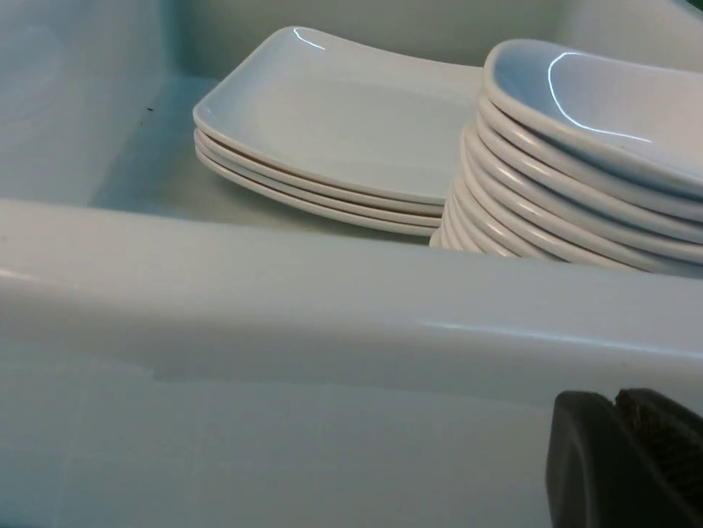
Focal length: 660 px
Check if the point at [568, 232] is closer to camera than the point at [334, 180]. -> yes
Give me the range from the camera to the point at [608, 37]. Answer in m. No need to be exact. -> 0.49
nearer the camera? the point at [258, 102] or the point at [82, 182] -> point at [82, 182]
Not the pixel distance, the real one: how far is the point at [258, 102] from the point at [568, 232]? Answer in m. No need to be exact. -> 0.34
Estimate how far from the lens the point at [278, 86] is. Answer in m. No need to be exact. -> 0.51
How far is the point at [608, 37] from the point at [334, 180]? Answer in m. No need to be exact. -> 0.26
